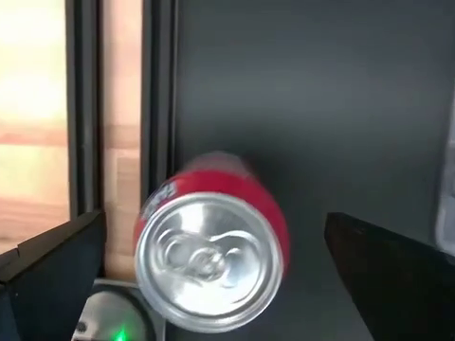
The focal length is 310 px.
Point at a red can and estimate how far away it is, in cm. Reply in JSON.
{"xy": [213, 241], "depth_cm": 11.3}
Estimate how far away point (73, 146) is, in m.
0.230
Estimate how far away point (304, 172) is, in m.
0.229
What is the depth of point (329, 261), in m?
0.236
